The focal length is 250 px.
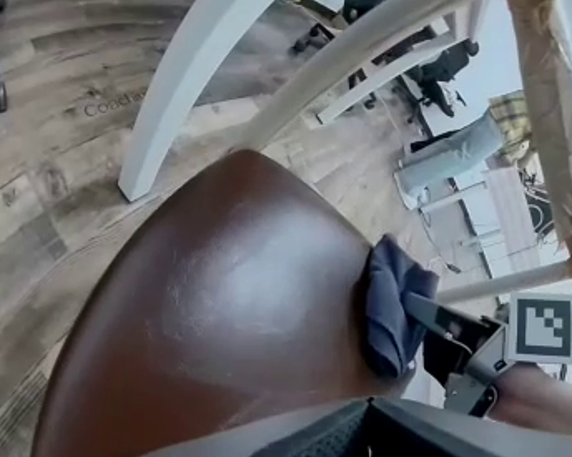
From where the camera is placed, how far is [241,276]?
0.589 ft

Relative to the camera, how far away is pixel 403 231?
54.97 inches

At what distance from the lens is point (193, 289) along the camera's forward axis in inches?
6.19

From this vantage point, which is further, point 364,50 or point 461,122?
point 461,122

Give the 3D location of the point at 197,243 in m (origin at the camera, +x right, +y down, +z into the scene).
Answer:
(-0.058, 0.009, 0.171)

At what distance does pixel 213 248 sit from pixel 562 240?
0.38 m

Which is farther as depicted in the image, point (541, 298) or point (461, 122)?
point (461, 122)

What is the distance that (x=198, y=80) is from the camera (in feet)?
1.09

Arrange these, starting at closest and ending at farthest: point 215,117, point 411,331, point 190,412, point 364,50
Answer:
point 190,412 < point 364,50 < point 411,331 < point 215,117

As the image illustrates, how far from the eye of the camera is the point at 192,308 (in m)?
0.15

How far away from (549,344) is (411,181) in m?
1.70

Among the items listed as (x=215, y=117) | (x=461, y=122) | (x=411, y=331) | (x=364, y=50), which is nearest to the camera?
(x=364, y=50)

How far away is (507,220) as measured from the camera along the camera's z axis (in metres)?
1.35

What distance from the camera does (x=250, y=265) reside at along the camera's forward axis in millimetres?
187

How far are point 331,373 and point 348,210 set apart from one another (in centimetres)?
94.7

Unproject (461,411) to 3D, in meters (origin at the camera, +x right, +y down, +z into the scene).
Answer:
(0.157, 0.172, 0.156)

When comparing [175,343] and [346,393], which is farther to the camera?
[346,393]

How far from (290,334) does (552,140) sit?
30.7 centimetres

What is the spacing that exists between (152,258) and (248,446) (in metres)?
0.12

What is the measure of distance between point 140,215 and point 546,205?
2.21m

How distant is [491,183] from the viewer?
135.3 centimetres

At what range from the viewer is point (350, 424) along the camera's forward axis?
0.07m

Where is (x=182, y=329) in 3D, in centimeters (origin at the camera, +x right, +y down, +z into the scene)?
(-6.3, 5.6, 14.3)
